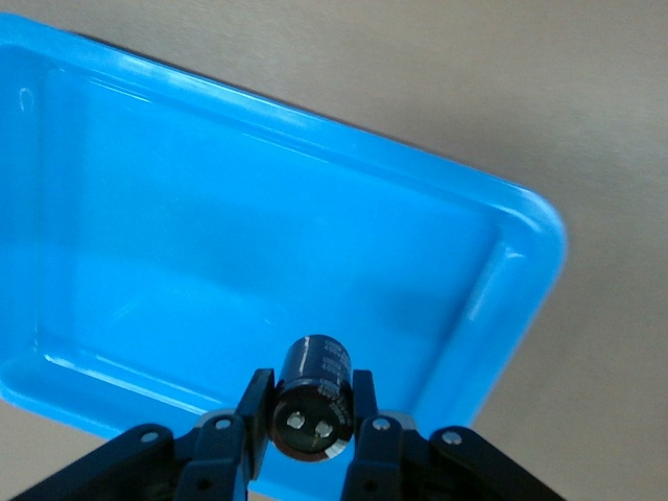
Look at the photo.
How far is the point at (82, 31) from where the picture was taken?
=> 224 millimeters
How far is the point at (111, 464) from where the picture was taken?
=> 99 millimeters
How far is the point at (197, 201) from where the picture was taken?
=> 251 millimeters
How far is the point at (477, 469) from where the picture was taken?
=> 97 millimeters
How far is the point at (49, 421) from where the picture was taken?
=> 340 millimeters
